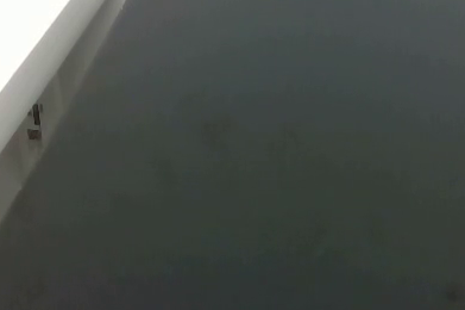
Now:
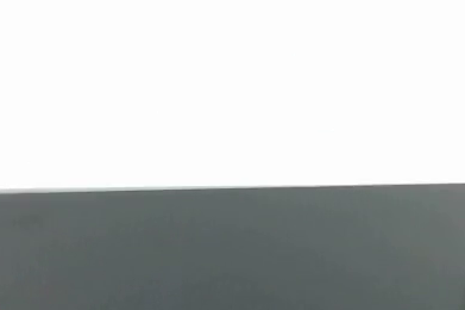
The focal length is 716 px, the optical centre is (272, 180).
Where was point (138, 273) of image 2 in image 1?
[427, 37]
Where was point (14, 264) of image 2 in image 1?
[313, 12]
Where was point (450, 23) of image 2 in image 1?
out of view
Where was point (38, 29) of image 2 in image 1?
out of view
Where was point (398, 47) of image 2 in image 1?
out of view
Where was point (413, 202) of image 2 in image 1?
out of view
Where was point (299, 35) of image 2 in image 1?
out of view
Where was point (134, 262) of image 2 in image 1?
[424, 28]
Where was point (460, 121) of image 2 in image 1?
out of view
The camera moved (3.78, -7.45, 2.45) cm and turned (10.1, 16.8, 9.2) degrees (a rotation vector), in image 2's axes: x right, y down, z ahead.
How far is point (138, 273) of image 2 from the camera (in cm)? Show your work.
Same point in image 1: (427, 37)
Lens distortion: small
With the camera's turn undone = (427, 37) rotated by (-10.1, -16.8, -9.2) degrees = (200, 161)
Shift in y = 161 − 273 = -112 px
Pixels from centre = 161 − 180 = -19 px
Depth = (focal length × move down − pixels from centre × move ahead) / shift = (716 × (-7.45) − (-19) × 2.45) / (-112) = (-5334.2 − (-46.55)) / (-112) = -5287.65 / (-112) = 47.2 cm
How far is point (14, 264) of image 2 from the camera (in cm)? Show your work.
Same point in image 1: (313, 12)
Lens distortion: small
With the camera's turn undone = (313, 12) rotated by (-10.1, -16.8, -9.2) degrees = (84, 151)
Shift in y = 151 − 264 = -113 px
Pixels from centre = 151 − 180 = -29 px
Depth = (focal length × move down − pixels from centre × move ahead) / shift = (716 × (-7.45) − (-29) × 2.45) / (-113) = (-5334.2 − (-71.05)) / (-113) = -5263.15 / (-113) = 46.6 cm
